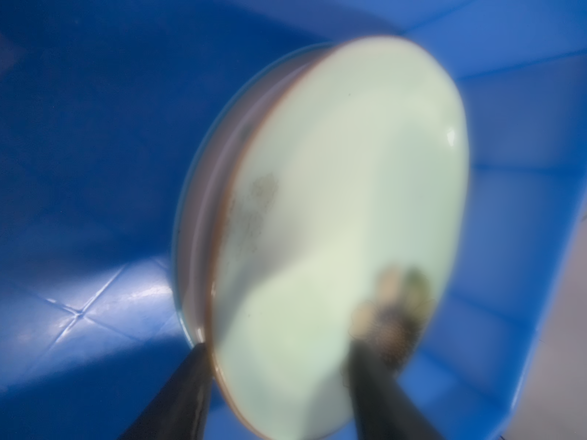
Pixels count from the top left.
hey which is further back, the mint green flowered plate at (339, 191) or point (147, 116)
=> The mint green flowered plate at (339, 191).
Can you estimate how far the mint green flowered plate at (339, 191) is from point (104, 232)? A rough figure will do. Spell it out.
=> Eleven centimetres.
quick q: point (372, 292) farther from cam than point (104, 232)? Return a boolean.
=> True
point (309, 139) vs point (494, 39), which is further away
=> Point (494, 39).
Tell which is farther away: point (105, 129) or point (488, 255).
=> Point (488, 255).
